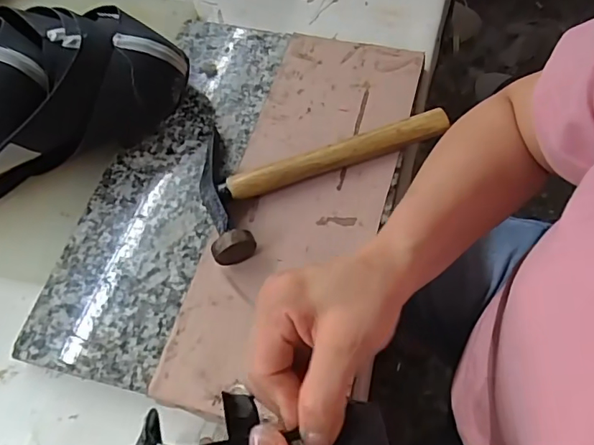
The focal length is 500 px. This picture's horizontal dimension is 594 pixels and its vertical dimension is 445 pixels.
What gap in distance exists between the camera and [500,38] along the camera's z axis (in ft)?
4.458

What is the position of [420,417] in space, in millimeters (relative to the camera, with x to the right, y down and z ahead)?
(256, 393, 1038)

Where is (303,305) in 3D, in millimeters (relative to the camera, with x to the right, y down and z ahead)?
(4, 42, 266)

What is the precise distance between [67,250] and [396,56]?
1.218 ft

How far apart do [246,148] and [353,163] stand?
0.349 ft

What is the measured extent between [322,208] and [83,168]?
0.235 metres

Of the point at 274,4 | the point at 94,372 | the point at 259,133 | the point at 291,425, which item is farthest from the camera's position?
the point at 274,4

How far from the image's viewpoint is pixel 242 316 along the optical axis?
1.410ft

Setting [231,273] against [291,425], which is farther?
[231,273]

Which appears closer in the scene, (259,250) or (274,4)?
(259,250)

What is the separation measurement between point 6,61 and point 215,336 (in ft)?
0.917

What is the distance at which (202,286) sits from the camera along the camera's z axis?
447 millimetres

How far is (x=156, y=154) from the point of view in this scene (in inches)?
19.95

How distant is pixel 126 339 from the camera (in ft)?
1.445

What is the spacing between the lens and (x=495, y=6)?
1419mm

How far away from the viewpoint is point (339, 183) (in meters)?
0.464

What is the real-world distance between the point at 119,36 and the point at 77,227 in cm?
17.8

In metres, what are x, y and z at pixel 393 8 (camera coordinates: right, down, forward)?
(0.117, -0.261, 0.573)

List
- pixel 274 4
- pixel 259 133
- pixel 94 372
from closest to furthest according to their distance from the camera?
pixel 94 372
pixel 259 133
pixel 274 4

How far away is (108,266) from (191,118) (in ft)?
0.532

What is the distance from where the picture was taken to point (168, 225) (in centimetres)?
47.5

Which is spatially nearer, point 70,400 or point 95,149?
point 70,400

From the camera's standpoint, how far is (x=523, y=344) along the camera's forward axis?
286 millimetres
